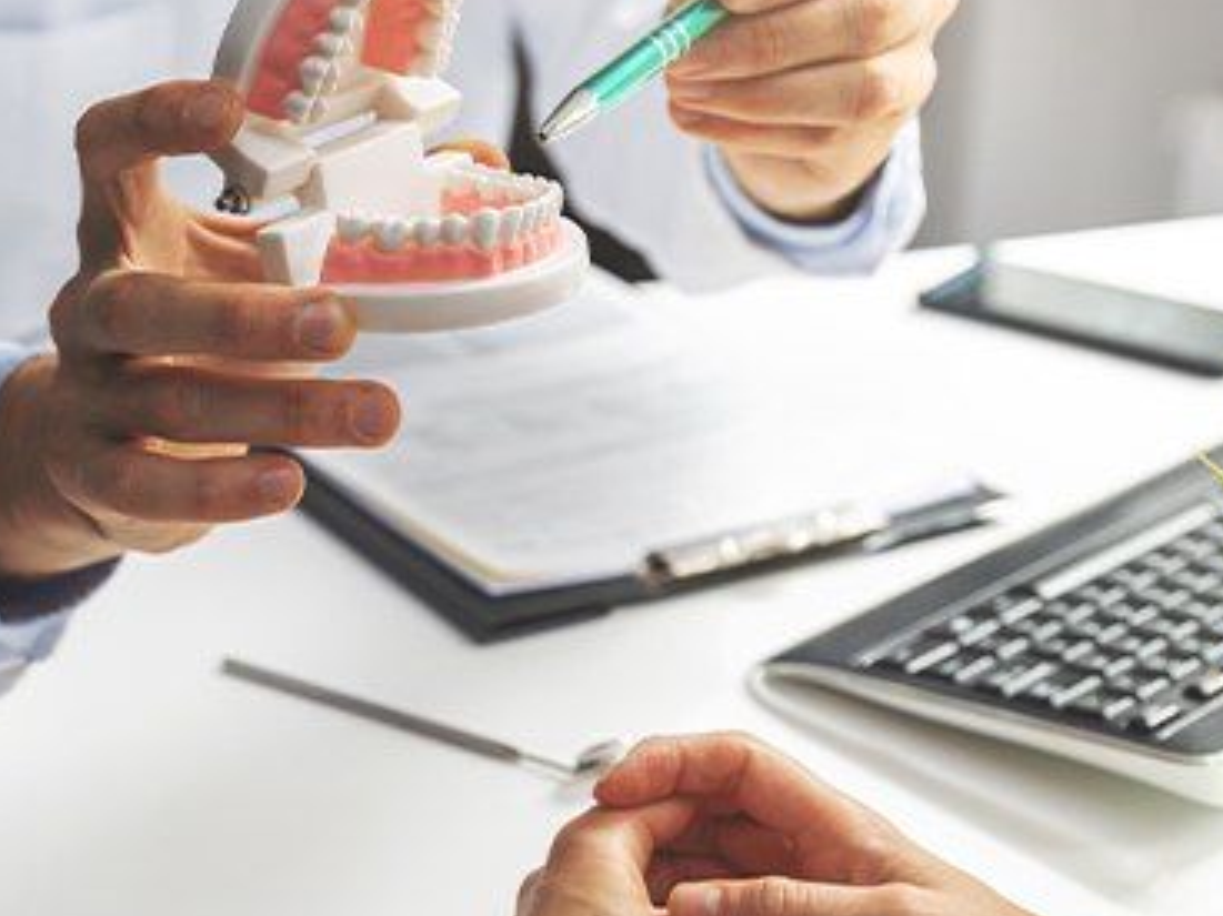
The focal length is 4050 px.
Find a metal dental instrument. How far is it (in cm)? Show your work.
Position in the image: (428, 727)
Edge pixels: (221, 671), (601, 771)
Apparent size = √((601 - 221)² + (771 - 671)²) = 393 px
True size ≈ 13.2 cm
Distance from the camera = focal length × true size / apparent size = 4050 × 13.2 / 393 = 136.0 cm
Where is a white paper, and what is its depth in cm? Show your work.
Position in the image: (621, 438)
Edge pixels: (314, 458), (928, 438)
Apparent size = √((928 - 314)² + (458 - 438)²) = 614 px
True size ≈ 23.9 cm
Distance from the camera = focal length × true size / apparent size = 4050 × 23.9 / 614 = 157.6 cm
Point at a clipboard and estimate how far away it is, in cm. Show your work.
Position in the image: (634, 581)
Edge pixels: (334, 534), (988, 521)
Apparent size = √((988 - 334)² + (534 - 521)²) = 654 px
True size ≈ 23.8 cm
Distance from the camera = focal length × true size / apparent size = 4050 × 23.8 / 654 = 147.4 cm
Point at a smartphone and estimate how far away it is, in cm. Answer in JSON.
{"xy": [1104, 318], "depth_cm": 173.4}
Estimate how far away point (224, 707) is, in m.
1.394
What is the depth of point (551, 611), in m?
1.444
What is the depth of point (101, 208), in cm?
122.4
